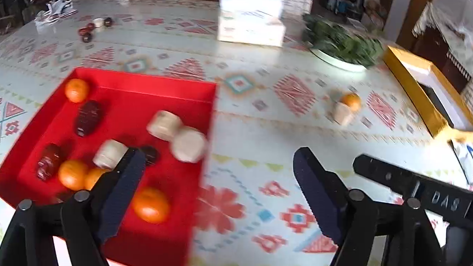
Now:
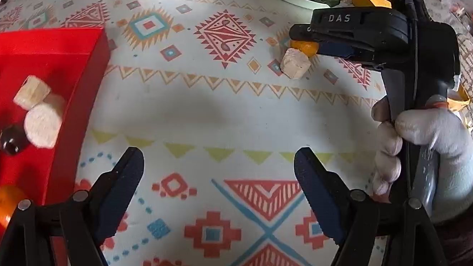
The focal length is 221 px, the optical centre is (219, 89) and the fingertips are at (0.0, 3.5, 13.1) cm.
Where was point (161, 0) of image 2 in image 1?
[242, 63]
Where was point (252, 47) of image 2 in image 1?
[313, 102]
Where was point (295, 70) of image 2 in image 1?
[342, 118]
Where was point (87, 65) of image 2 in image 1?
[210, 110]
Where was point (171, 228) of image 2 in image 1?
[272, 214]
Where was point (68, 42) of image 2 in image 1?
[184, 90]
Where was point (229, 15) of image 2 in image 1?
[294, 78]
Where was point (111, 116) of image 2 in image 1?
[226, 146]
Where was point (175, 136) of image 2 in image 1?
[272, 159]
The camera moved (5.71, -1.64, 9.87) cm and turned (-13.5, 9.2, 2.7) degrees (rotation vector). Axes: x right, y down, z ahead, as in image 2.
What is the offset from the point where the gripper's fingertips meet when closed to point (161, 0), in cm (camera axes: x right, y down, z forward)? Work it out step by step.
Match in image 1: (242, 63)
Lens distortion: too large to triangulate
Estimated depth ≈ 28.6 cm
Right of the camera ≈ -8.2 cm
Down from the camera ≈ -12.6 cm
Offset = (right, down, depth) - fingertips = (-8.2, -12.6, 28.6) - (0.0, 3.5, 13.1) = (-8.2, -16.1, 15.5) cm
Would the fingertips close on that exact spot? no
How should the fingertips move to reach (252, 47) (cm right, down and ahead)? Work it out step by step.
Match in image 1: (313, 102)
Lens distortion: too large to triangulate
Estimated depth ≈ 24.9 cm
Right of the camera ≈ 3.8 cm
Down from the camera ≈ -4.9 cm
Offset = (right, down, depth) - fingertips = (3.8, -4.9, 24.9) - (0.0, 3.5, 13.1) = (3.8, -8.4, 11.8) cm
Would the fingertips close on that exact spot? no
